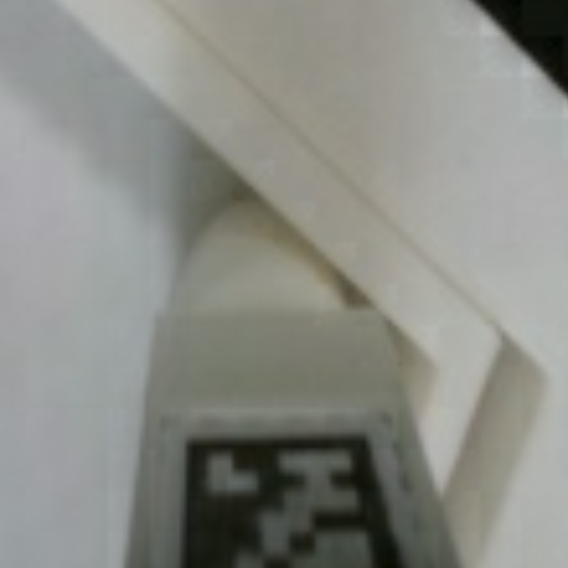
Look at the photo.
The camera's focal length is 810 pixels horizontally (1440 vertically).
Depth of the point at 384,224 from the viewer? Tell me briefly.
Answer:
It's 11.9 cm away.
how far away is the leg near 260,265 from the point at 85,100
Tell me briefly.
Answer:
approx 3.5 cm
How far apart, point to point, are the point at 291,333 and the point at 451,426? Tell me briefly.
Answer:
I'd say 3.4 cm.
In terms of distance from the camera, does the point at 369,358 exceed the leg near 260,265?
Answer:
No
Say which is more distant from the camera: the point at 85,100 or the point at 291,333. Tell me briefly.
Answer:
I think the point at 85,100.
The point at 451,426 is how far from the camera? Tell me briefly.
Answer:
The depth is 12.4 cm.
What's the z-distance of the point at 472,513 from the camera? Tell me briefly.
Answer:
I'd say 13.1 cm.
